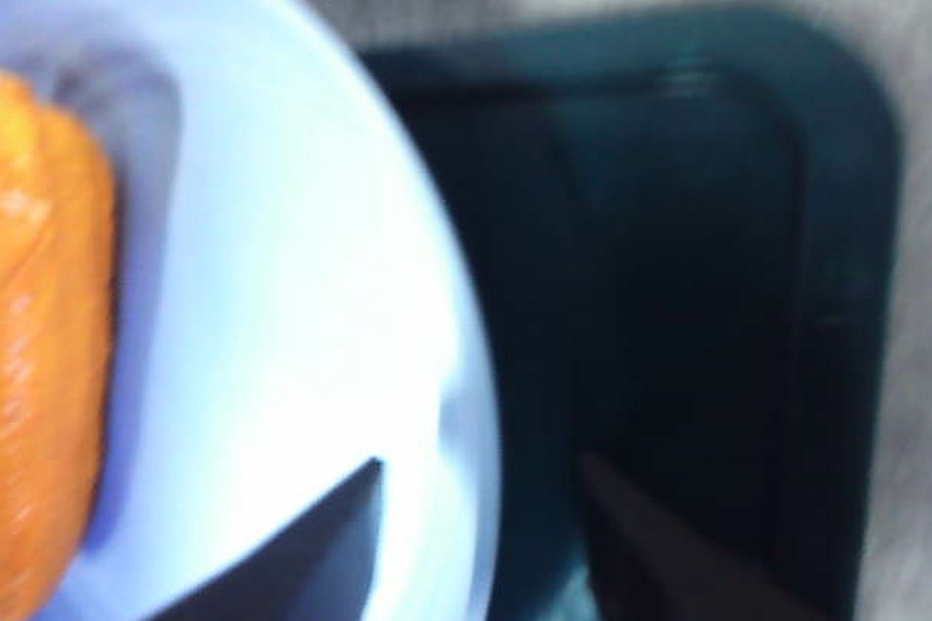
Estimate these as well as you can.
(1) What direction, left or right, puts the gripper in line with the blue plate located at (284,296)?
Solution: Left
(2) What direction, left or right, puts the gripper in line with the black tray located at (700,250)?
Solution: Right
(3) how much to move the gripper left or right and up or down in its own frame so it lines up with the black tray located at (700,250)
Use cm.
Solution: Right: 3.5 centimetres and up: 4.0 centimetres
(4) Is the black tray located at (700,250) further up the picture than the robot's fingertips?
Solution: Yes
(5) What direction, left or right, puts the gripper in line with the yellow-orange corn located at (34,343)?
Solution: Left
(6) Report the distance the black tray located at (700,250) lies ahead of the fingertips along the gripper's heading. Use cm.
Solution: 0.7 centimetres
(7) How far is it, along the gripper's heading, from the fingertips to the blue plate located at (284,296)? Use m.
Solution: 0.041 metres
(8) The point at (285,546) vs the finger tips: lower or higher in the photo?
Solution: Lower
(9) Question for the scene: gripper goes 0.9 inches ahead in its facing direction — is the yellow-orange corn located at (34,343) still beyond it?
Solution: Yes
